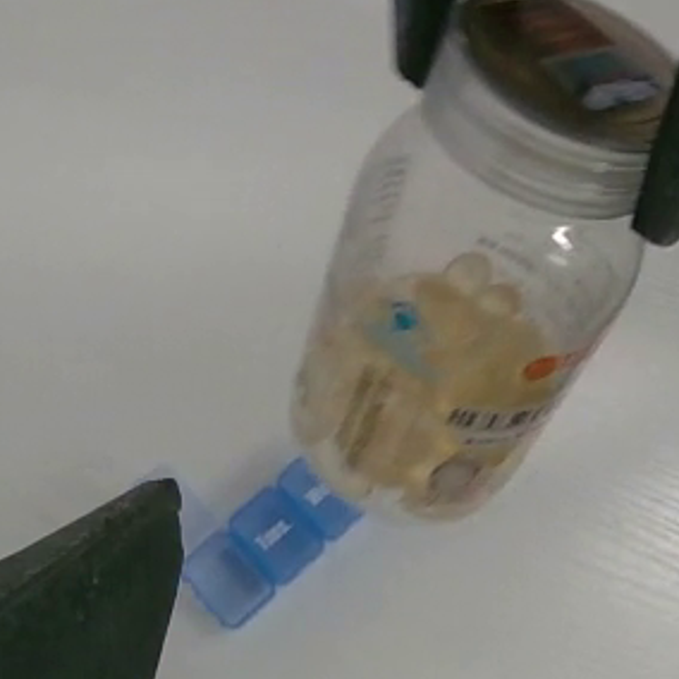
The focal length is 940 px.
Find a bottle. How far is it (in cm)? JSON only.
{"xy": [488, 252], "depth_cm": 14.3}
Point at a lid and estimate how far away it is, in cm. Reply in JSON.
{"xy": [546, 96], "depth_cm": 13.1}
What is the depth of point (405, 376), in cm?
16.2
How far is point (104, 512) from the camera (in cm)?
12.8
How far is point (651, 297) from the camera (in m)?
0.489
